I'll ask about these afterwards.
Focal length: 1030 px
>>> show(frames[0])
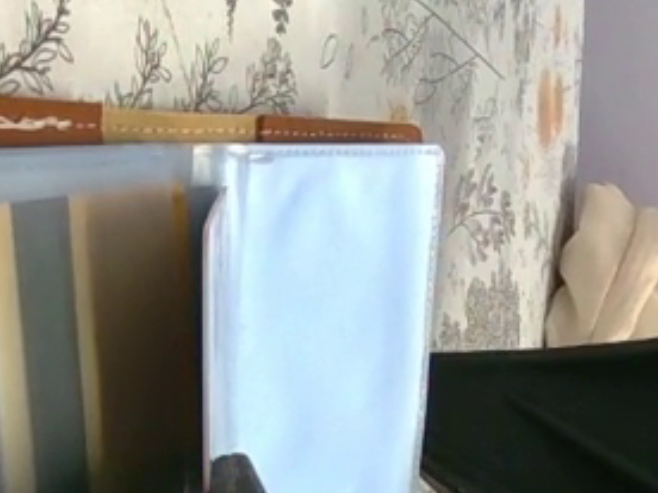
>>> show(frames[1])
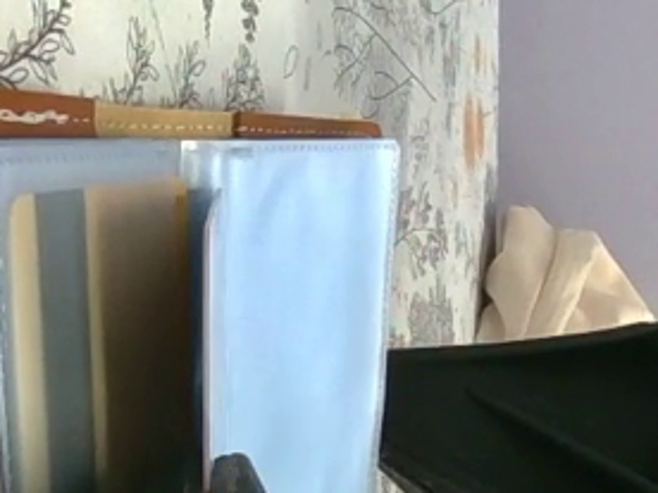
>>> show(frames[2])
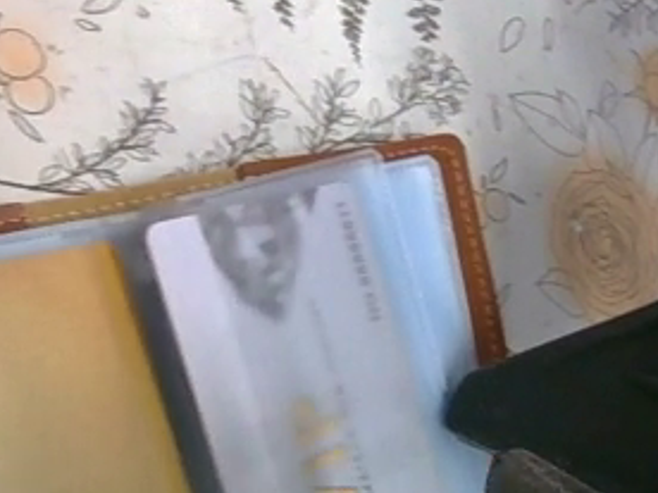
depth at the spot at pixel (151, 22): 20.3 cm
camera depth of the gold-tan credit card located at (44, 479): 15.8 cm
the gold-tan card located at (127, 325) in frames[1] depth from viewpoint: 13.2 cm
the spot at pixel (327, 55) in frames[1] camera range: 27.2 cm
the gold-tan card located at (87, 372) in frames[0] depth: 12.4 cm
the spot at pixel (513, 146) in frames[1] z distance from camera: 68.0 cm
